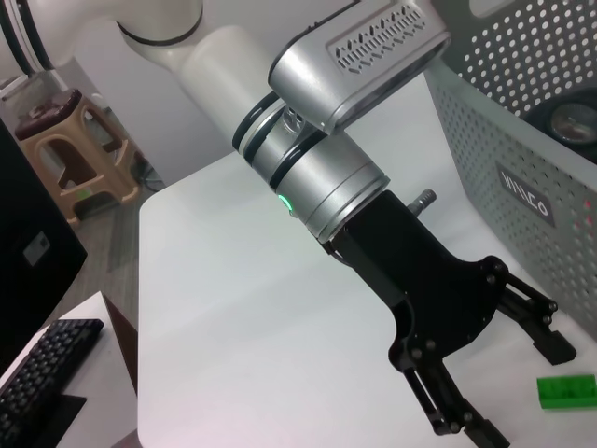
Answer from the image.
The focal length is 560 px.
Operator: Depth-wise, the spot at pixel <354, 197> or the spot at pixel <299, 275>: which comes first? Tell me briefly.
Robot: Closer: the spot at pixel <354, 197>
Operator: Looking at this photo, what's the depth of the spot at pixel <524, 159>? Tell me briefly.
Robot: Roughly 286 mm from the viewpoint.
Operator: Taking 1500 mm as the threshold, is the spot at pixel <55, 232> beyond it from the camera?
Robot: no
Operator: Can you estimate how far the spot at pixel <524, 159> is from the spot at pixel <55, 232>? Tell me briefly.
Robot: Roughly 821 mm in a straight line.
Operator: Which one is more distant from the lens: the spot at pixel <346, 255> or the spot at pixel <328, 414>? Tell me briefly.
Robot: The spot at pixel <328, 414>, I'd say.
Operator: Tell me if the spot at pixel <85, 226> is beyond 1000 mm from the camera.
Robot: yes
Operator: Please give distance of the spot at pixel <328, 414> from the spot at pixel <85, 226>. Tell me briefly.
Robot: Around 2389 mm.
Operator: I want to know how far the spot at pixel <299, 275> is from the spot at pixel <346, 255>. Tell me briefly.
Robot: Straight line: 208 mm.
